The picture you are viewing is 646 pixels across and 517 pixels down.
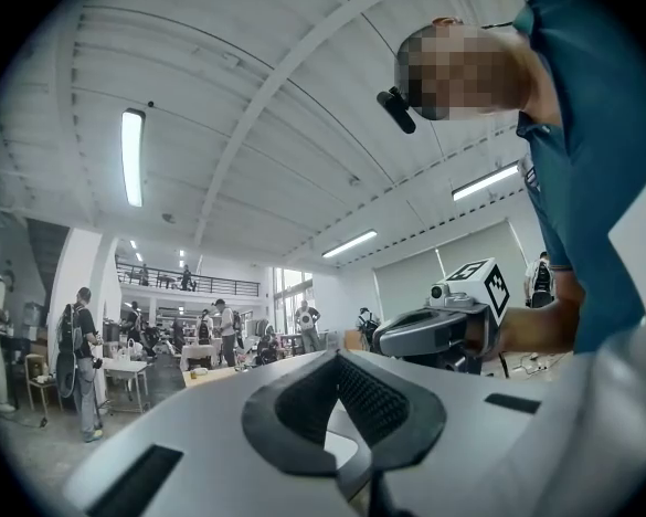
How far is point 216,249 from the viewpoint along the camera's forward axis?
8.989ft

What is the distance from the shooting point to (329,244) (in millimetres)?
3342

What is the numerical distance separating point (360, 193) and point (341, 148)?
0.75 metres

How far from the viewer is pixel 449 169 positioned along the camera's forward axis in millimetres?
1571

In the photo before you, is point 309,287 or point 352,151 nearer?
point 352,151

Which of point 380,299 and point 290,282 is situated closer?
point 380,299

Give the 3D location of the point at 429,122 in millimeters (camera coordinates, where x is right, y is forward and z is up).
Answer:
(991, 1168, 1321)

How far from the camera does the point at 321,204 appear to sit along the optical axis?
90.17 inches

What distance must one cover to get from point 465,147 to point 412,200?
1.05 metres

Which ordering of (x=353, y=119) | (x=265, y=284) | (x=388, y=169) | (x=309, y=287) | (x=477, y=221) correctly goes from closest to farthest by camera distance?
(x=353, y=119), (x=388, y=169), (x=477, y=221), (x=309, y=287), (x=265, y=284)

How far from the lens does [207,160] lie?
1379 mm

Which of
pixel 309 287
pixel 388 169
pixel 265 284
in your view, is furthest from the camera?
pixel 265 284

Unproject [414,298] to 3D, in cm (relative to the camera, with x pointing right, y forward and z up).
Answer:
(205.9, 339.0, -90.5)

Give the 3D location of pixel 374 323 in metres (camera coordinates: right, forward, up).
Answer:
(0.914, 2.752, -1.147)

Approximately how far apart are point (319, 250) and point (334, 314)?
2.08 metres

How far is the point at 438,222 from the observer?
295.7 cm

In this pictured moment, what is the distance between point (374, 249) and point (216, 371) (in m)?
3.76

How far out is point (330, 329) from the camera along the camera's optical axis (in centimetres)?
456.4

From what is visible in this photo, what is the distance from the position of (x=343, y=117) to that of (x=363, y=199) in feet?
3.88

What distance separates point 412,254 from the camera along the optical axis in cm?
347.9

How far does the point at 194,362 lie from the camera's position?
2.44 m

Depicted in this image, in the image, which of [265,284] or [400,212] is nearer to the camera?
[400,212]

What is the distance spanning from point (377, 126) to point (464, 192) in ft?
4.46
